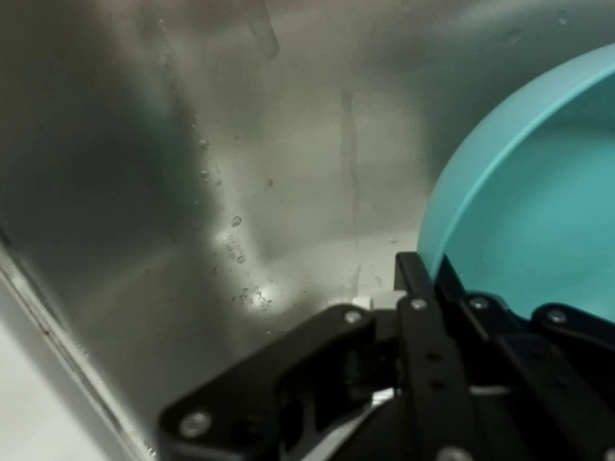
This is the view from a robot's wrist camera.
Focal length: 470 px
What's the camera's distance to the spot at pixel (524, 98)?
It's 14.1 centimetres away.
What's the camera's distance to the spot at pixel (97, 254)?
It's 27.2 centimetres away.
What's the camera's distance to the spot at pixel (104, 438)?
It's 30.1 centimetres away.
